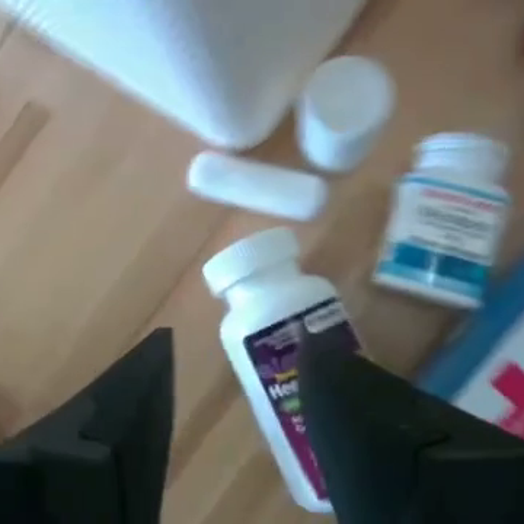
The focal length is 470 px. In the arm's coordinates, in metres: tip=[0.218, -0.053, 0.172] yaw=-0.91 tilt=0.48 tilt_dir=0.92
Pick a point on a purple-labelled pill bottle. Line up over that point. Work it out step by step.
Purple-labelled pill bottle: at (284, 363)
Going straight down, the gripper lands at: (248, 335)
Offset right in the picture: about 0.016 m
Offset up in the picture: about -0.012 m
Picture right, in the arm's axes = (cos(yaw), sin(yaw)) = (cos(-0.91), sin(-0.91)) = (0.614, -0.790)
Picture up, in the arm's axes = (-sin(yaw), cos(yaw)) = (0.790, 0.614)
Move = offset right * picture right + offset up * picture up = 0.016 * (0.614, -0.790) + (-0.012) * (0.790, 0.614) = (0.000, -0.020) m
Goal = tip + move = (0.218, -0.053) + (0.000, -0.020) = (0.218, -0.073) m
Length of the move = sqrt(0.000^2 + (-0.020)^2) = 0.02000 m
Already lined up (within 0.02 m)? 0.02000 >= 0.02, so no
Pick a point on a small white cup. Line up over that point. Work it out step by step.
Small white cup: at (347, 108)
Going straight down, the gripper lands at: (248, 335)
Offset right in the picture: about 0.046 m
Offset up in the picture: about 0.102 m
Picture right, in the arm's axes = (cos(yaw), sin(yaw)) = (cos(-0.91), sin(-0.91)) = (0.614, -0.790)
Picture up, in the arm's axes = (-sin(yaw), cos(yaw)) = (0.790, 0.614)
Move = offset right * picture right + offset up * picture up = 0.046 * (0.614, -0.790) + 0.102 * (0.790, 0.614) = (0.109, 0.026) m
Goal = tip + move = (0.218, -0.053) + (0.109, 0.026) = (0.327, -0.027) m
Length of the move = sqrt(0.109^2 + 0.026^2) = 0.112 m
Already lined up (within 0.02 m)? 0.112 >= 0.02, so no
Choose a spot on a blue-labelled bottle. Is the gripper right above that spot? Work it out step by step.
Blue-labelled bottle: at (440, 219)
Going straight down, the gripper lands at: (248, 335)
Offset right in the picture: about 0.094 m
Offset up in the picture: about 0.055 m
Picture right, in the arm's axes = (cos(yaw), sin(yaw)) = (cos(-0.91), sin(-0.91)) = (0.614, -0.790)
Picture up, in the arm's axes = (-sin(yaw), cos(yaw)) = (0.790, 0.614)
Move = offset right * picture right + offset up * picture up = 0.094 * (0.614, -0.790) + 0.055 * (0.790, 0.614) = (0.101, -0.040) m
Goal = tip + move = (0.218, -0.053) + (0.101, -0.040) = (0.319, -0.093) m
Length of the move = sqrt(0.101^2 + (-0.040)^2) = 0.109 m
Lined up (within 0.02 m)? 0.109 >= 0.02, so no
